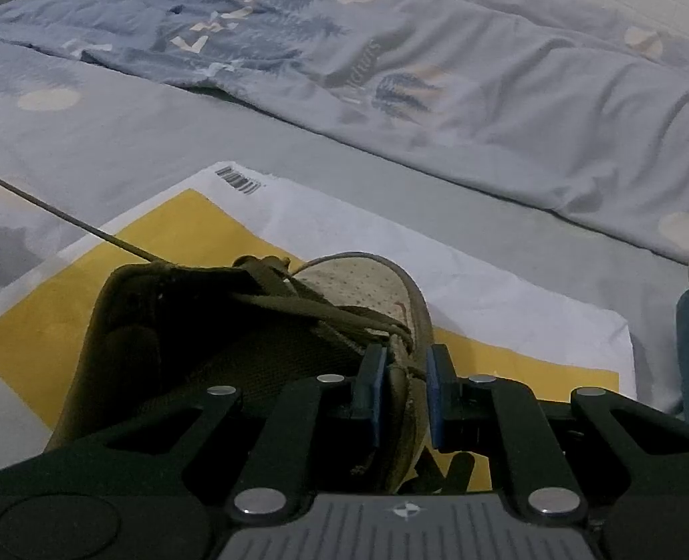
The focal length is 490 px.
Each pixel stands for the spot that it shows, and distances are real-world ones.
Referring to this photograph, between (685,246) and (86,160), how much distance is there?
67.6 cm

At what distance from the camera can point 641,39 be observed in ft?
2.723

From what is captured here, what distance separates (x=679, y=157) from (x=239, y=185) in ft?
2.069

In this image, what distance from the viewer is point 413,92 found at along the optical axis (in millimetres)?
690

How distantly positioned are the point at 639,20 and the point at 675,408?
1094 mm

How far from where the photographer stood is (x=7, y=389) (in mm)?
194

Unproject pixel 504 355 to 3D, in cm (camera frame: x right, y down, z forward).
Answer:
(9.7, 4.7, 29.5)

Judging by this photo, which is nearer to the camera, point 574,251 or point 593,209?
point 574,251

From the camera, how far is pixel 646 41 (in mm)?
827

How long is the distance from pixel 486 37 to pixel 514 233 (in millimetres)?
437

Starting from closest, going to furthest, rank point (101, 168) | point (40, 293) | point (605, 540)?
point (605, 540) < point (40, 293) < point (101, 168)

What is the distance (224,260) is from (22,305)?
0.434 feet

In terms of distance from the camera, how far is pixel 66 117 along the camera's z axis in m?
0.453

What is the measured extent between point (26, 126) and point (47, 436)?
377mm

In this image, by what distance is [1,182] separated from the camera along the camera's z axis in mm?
332

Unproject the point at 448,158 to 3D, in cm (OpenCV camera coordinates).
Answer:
(12.3, -14.4, 57.6)

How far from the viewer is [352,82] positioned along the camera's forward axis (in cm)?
68.3

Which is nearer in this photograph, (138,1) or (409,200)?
(409,200)

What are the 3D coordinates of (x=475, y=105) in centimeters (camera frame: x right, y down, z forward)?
(18.7, -25.2, 67.5)

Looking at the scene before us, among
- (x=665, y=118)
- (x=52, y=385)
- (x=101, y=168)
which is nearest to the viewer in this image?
(x=52, y=385)

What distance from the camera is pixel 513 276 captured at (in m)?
0.357

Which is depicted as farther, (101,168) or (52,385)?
(101,168)

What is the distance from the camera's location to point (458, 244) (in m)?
0.427
